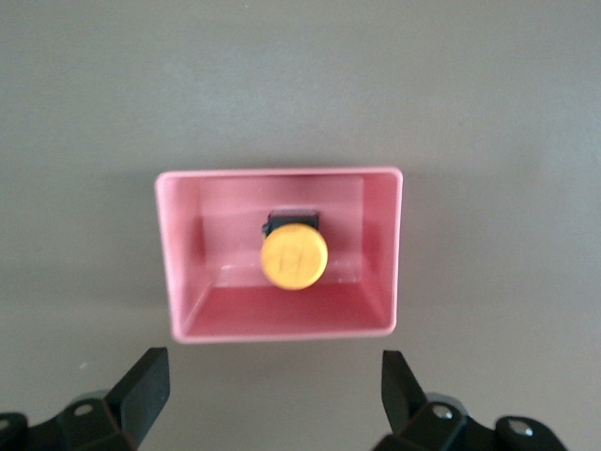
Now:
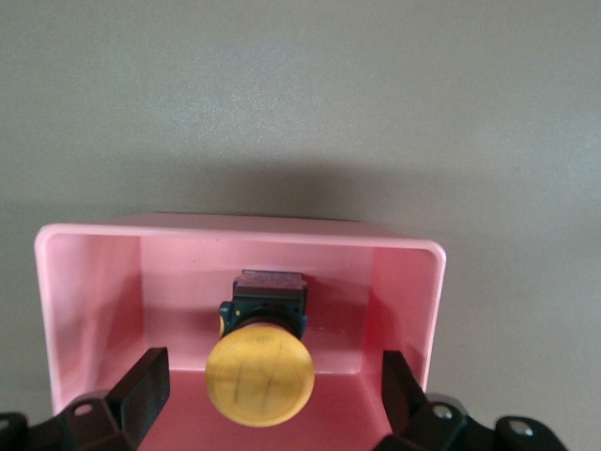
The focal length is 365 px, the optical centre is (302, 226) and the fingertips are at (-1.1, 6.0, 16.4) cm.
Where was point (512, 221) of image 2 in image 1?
[462, 162]
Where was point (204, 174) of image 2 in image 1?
[241, 143]
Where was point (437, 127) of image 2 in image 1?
[401, 98]
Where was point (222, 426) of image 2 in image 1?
[270, 310]
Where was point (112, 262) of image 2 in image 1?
[188, 205]
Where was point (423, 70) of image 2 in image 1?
[389, 59]
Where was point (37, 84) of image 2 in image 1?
[123, 89]
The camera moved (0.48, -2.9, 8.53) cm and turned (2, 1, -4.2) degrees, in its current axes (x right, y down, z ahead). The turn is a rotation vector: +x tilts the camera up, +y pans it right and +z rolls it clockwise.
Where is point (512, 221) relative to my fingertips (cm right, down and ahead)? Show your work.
In image 1: (462, 162)
Lens distortion: small
Corrected for the turn = (462, 162) rotated by (-2, -1, 4.2) degrees = (457, 187)
Disparity in x = 457 − 512 = -55 px
Pixels from centre = 457 − 302 = 155 px
Depth = (focal length × move right − pixels from centre × move ahead) / disparity = (365 × 0.48 − 155 × 8.53) / (-55) = (175.2 − 1322.15) / (-55) = -1146.95 / (-55) = 20.9 cm
Right of the camera = (x − centre x) × depth / focal length = (512 − 302) × 20.9 / 365 = 12.0 cm
Down from the camera = (y − centre y) × depth / focal length = (221 − 226) × 20.9 / 365 = -0.3 cm
From the fingertips = (right, down, depth) − fingertips = (12.0, -0.3, 20.9) − (-1.1, 6.0, 16.4) = (13.1, -6.3, 4.5) cm
Between the fingers? no
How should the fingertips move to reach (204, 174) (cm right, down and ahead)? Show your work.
In image 1: (241, 143)
Lens distortion: small
Corrected for the turn = (241, 143) rotated by (-2, -1, 4.2) degrees = (241, 152)
Disparity in x = 241 − 204 = 37 px
Pixels from centre = 241 − 302 = -61 px
Depth = (focal length × move right − pixels from centre × move ahead) / disparity = (365 × 0.48 − (-61) × 8.53) / 37 = (175.2 − (-520.33)) / 37 = 695.53 / 37 = 18.8 cm
Right of the camera = (x − centre x) × depth / focal length = (204 − 302) × 18.8 / 365 = -5.0 cm
Down from the camera = (y − centre y) × depth / focal length = (174 − 226) × 18.8 / 365 = -2.7 cm
From the fingertips = (right, down, depth) − fingertips = (-5.0, -2.7, 18.8) − (-1.1, 6.0, 16.4) = (-3.9, -8.7, 2.4) cm
Between the fingers? no
